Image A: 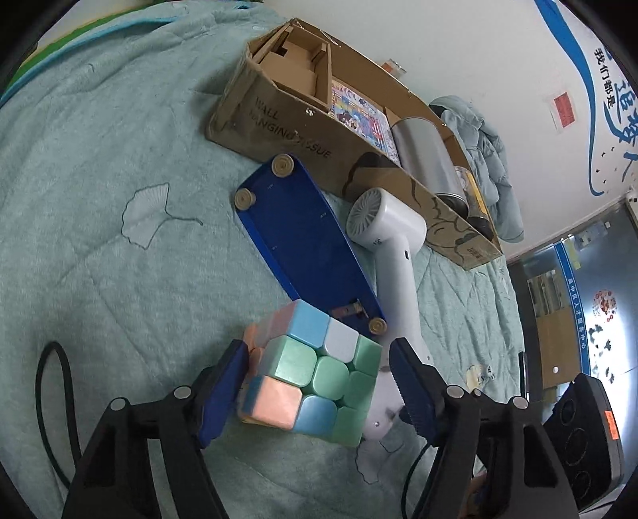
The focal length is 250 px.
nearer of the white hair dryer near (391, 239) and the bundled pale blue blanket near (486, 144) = the white hair dryer
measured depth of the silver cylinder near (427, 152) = 0.276 metres
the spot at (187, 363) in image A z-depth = 0.125 metres
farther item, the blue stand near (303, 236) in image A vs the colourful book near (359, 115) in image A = the colourful book
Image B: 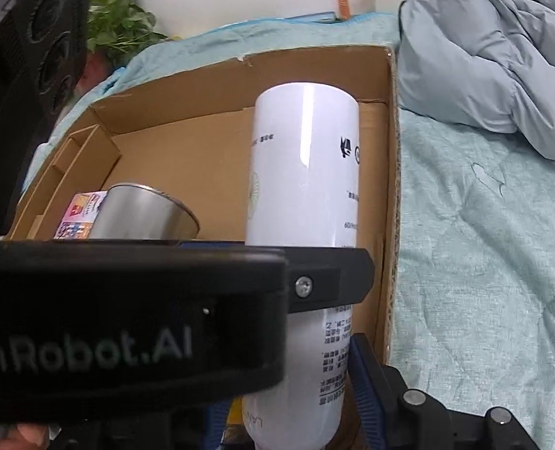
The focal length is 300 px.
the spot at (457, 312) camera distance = 0.175 metres
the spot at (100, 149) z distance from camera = 0.370 metres
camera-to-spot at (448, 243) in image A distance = 0.322 metres
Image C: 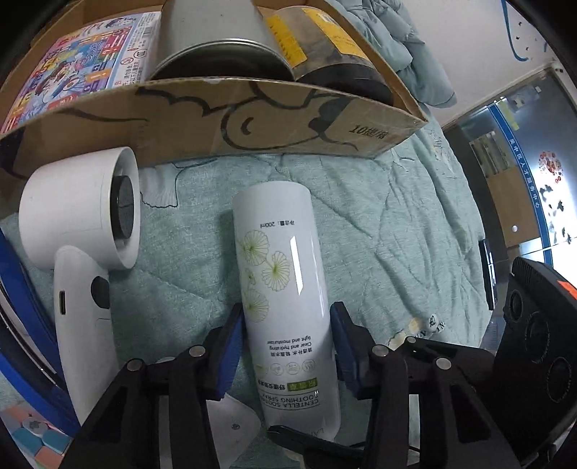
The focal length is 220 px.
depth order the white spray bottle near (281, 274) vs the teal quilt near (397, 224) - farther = the teal quilt
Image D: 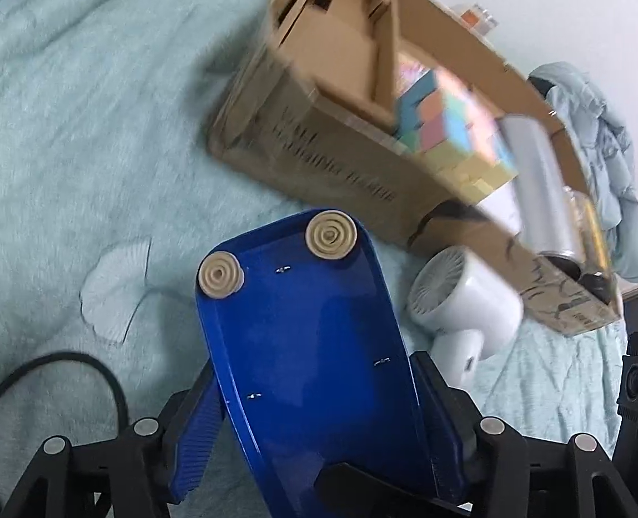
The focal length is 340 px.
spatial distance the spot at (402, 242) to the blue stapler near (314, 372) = 0.161 metres
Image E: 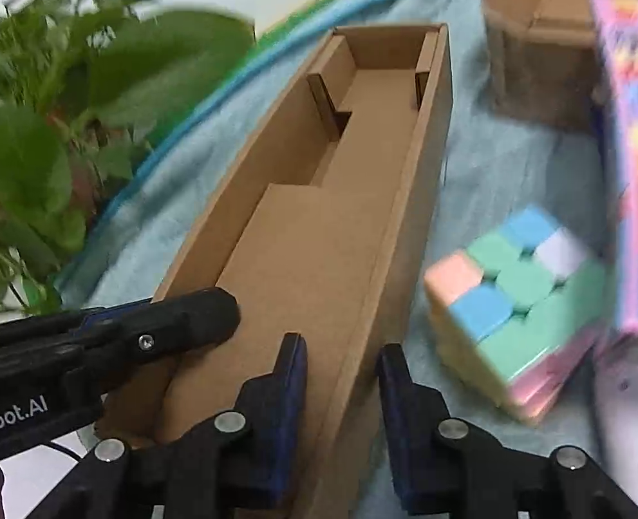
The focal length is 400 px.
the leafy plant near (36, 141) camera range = 0.211 metres
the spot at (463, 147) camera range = 0.231 metres
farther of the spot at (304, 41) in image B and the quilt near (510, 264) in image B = the spot at (304, 41) in image B
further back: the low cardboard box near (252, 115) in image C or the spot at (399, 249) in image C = the spot at (399, 249) in image C
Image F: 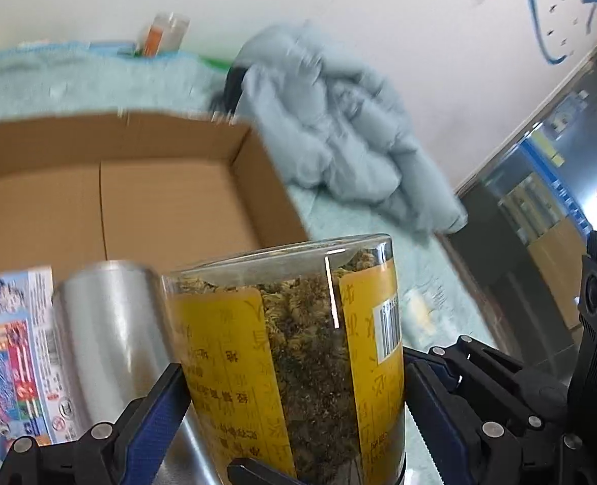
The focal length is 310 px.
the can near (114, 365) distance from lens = 0.154 metres
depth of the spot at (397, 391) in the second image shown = 0.072 metres
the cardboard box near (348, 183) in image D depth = 0.201 metres
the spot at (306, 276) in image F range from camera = 0.089 metres
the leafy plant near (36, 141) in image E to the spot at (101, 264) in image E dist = 0.124 metres
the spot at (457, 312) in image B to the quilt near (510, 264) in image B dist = 0.065 metres
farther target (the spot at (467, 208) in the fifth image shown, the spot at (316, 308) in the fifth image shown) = the spot at (467, 208) in the fifth image shown
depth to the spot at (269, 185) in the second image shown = 0.105 metres
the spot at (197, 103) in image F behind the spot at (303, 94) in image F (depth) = 0.085 metres
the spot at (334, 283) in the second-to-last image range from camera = 0.148 metres
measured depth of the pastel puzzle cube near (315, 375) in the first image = 0.095 metres
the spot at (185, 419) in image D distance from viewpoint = 0.081 metres
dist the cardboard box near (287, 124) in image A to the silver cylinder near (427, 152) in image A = 0.204 metres
